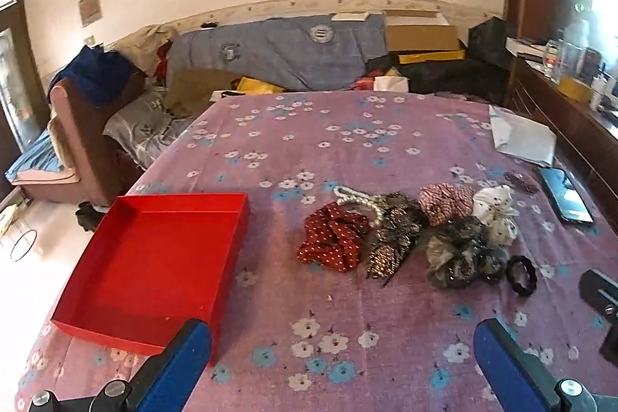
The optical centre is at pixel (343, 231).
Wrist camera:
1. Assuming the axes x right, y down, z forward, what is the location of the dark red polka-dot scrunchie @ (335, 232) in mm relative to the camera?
(-9, 1, 360)
